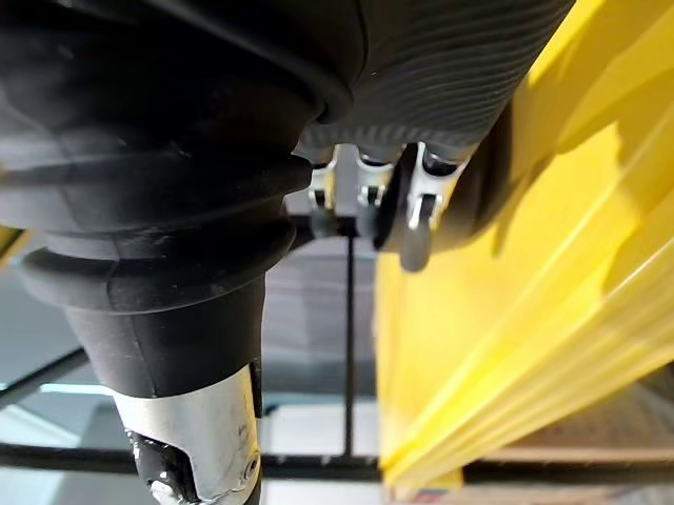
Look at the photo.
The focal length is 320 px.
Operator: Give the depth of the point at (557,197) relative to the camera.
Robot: Around 4.3 in.
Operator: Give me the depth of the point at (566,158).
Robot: Around 4.1 in.
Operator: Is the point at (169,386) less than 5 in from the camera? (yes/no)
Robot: Yes.
